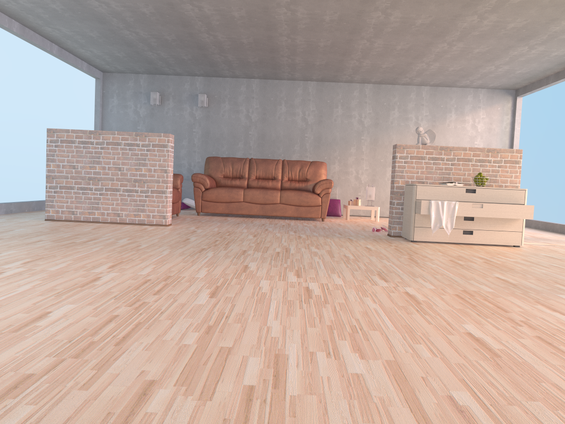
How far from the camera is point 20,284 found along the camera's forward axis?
7.86 ft

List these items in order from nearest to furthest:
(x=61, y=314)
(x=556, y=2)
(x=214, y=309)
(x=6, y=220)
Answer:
(x=61, y=314), (x=214, y=309), (x=556, y=2), (x=6, y=220)

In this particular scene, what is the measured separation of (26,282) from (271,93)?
7.24 m

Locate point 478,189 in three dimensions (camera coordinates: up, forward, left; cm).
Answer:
(24, 507, -203)

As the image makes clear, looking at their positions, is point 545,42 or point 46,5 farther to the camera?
point 545,42

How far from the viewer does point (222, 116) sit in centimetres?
916

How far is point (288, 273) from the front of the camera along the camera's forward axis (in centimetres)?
303

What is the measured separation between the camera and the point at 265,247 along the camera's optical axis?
13.8ft

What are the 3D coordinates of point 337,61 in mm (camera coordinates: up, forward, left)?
(2321, 7554, -856)

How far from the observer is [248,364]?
1.48m

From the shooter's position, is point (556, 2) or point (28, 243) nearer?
point (28, 243)

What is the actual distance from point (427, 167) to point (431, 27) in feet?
5.57

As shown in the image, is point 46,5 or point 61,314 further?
point 46,5

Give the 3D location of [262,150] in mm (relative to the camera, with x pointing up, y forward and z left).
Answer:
(1144, 9180, 367)

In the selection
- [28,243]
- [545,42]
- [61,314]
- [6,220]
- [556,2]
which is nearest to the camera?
[61,314]

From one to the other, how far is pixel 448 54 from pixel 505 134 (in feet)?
9.59

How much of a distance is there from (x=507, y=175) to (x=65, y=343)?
515 cm

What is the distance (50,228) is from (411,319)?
4.02m

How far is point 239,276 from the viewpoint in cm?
285

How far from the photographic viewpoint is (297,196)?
7.45m

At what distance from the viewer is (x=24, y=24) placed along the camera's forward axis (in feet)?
20.9

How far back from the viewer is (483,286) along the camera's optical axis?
113 inches

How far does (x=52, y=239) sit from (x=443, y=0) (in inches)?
171
